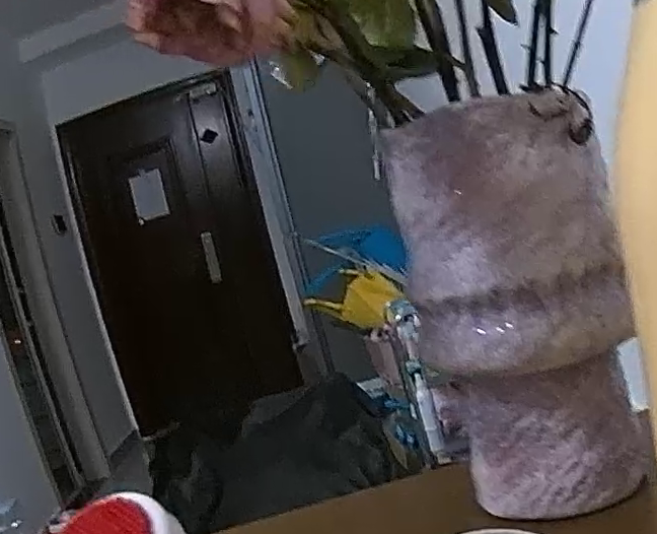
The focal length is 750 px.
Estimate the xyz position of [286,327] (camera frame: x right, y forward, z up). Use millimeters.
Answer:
(-266, 4793, -374)

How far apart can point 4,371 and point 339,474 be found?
245.2 centimetres

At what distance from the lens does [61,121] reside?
4.717m

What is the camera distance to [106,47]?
4.672 m

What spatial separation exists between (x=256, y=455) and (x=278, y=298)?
3.287m

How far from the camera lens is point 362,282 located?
268.2cm

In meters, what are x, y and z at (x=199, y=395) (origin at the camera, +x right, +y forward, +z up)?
(-0.843, 4.795, -0.790)

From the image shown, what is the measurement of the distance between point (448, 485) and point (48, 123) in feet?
15.769

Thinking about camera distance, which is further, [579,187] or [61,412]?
[61,412]

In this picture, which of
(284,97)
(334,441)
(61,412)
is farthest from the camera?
(61,412)

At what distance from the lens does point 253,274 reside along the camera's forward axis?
4.782m

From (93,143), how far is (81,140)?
0.088 m

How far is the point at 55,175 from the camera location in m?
4.723

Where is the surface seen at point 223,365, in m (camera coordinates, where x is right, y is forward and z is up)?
(-0.675, 4.792, -0.606)

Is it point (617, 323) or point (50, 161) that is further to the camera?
point (50, 161)

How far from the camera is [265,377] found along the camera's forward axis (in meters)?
4.801

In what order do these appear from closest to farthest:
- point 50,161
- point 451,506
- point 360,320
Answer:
point 451,506, point 360,320, point 50,161

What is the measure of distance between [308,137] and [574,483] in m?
2.706

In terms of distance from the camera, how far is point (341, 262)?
2.814 m

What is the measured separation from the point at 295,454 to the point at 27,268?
310.4cm

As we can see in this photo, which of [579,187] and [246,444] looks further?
[246,444]

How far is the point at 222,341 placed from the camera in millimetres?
4787

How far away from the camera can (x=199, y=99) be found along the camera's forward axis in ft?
15.515
